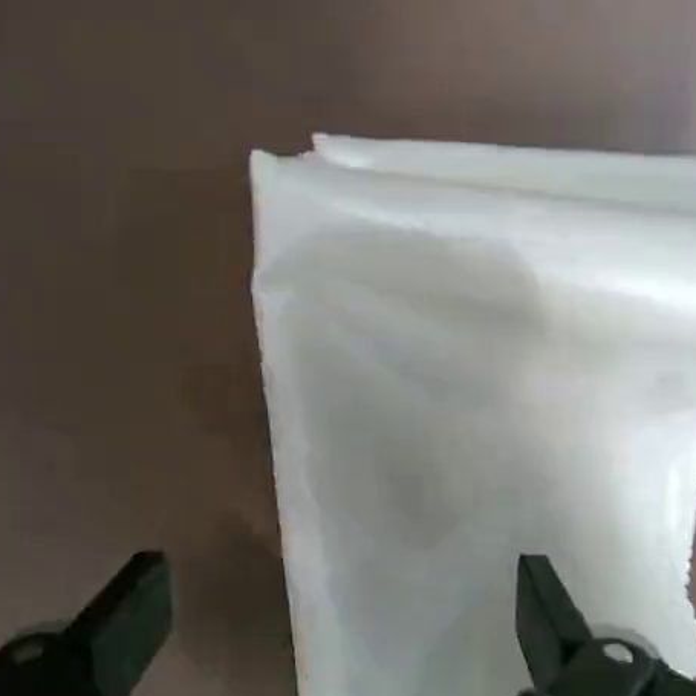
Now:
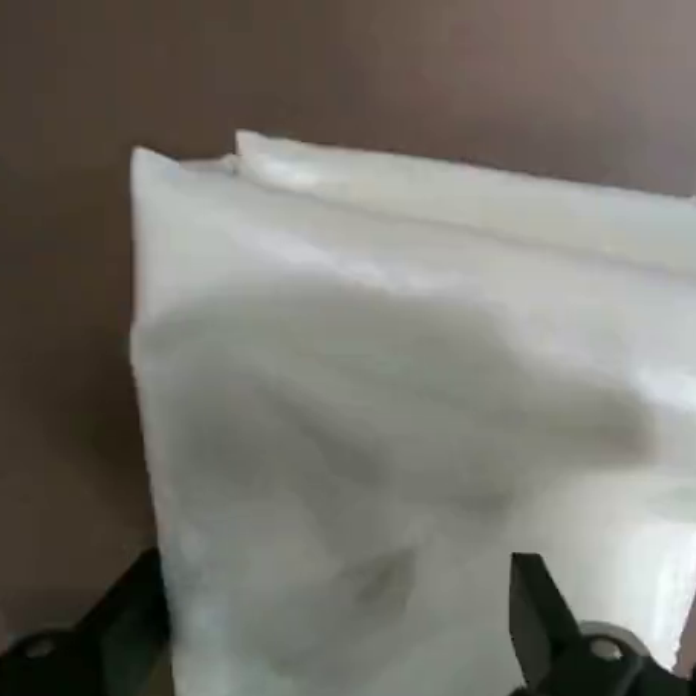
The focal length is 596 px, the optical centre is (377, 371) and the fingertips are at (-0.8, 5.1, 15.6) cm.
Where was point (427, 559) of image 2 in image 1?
[476, 469]
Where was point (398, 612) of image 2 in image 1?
[456, 521]
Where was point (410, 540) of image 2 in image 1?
[463, 450]
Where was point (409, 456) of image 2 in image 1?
[461, 370]
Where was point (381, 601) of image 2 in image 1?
[442, 508]
